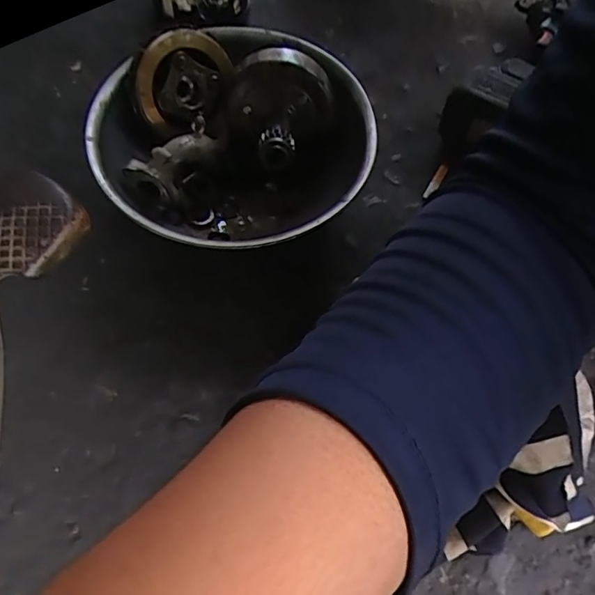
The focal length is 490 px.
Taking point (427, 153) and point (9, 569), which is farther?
point (427, 153)

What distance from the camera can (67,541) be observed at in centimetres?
38.5

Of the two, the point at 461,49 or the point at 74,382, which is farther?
the point at 461,49

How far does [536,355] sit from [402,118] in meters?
0.474

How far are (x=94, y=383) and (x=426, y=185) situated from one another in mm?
386

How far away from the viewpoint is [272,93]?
1.546ft

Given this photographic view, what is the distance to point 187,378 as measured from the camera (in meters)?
0.445

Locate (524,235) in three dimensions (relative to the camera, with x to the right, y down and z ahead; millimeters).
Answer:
(82, -22, 180)

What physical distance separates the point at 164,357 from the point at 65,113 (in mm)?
318

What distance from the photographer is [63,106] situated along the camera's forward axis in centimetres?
56.3

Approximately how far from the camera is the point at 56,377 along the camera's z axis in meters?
0.437

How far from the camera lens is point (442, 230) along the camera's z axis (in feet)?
0.604

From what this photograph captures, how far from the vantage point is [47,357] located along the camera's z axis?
44.3 cm

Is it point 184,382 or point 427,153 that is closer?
point 184,382

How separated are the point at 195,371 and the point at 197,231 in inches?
5.53

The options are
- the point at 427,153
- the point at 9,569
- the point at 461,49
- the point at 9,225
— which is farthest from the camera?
the point at 461,49

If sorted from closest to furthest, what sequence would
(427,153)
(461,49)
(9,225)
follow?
(9,225) → (427,153) → (461,49)

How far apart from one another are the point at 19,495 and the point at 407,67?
24.01 inches

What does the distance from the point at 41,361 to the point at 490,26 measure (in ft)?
2.186

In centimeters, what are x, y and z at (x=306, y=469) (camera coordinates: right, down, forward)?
(0.2, 3.5, 9.9)

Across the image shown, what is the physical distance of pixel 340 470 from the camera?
0.102 m

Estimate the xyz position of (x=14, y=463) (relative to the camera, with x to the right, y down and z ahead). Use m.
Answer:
(-0.232, 0.136, 0.406)

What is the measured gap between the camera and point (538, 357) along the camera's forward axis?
0.549ft
